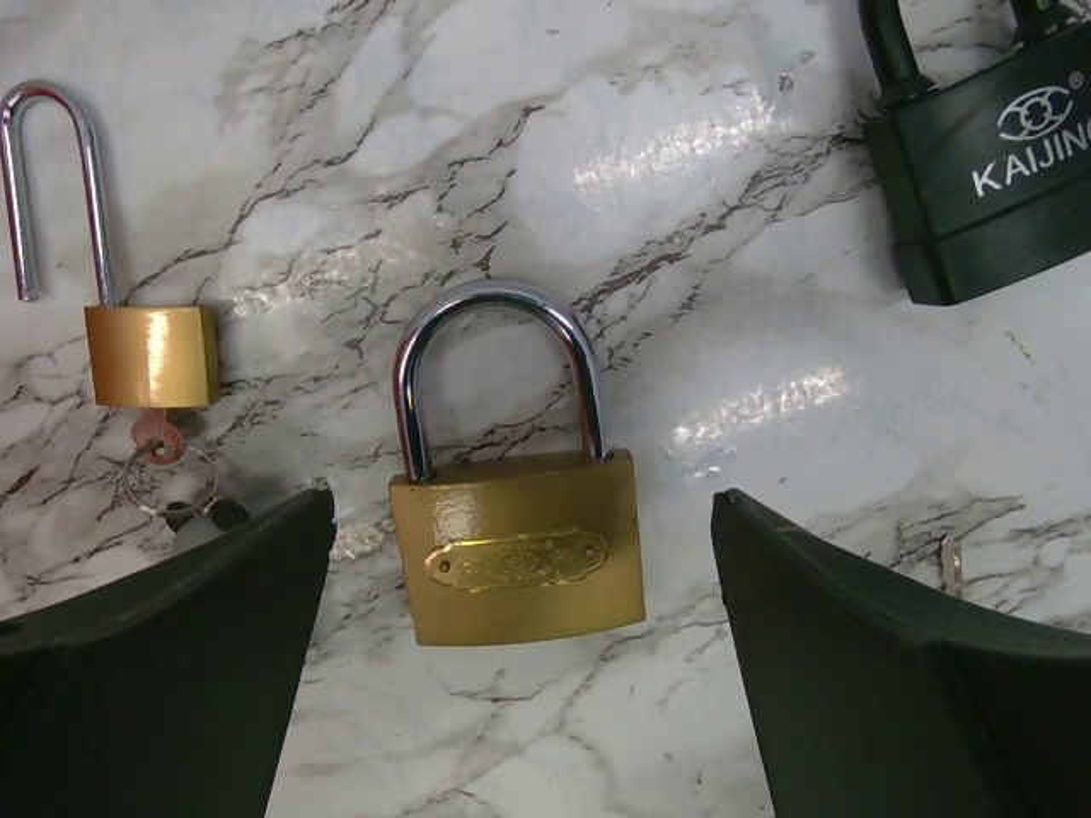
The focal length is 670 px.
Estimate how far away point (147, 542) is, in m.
0.196
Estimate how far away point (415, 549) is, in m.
0.182
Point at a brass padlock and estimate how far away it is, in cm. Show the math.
Position in the image: (520, 546)
Edges: (494, 282), (525, 640)
Apparent size = sqrt((525 - 494)^2 + (640 - 282)^2) = 359 px
True size: about 9.9 cm
Distance = focal length * true size / apparent size = 670 * 9.9 / 359 = 18.5 cm
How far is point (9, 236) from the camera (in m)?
0.172
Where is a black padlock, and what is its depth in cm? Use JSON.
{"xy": [982, 161], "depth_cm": 14.9}
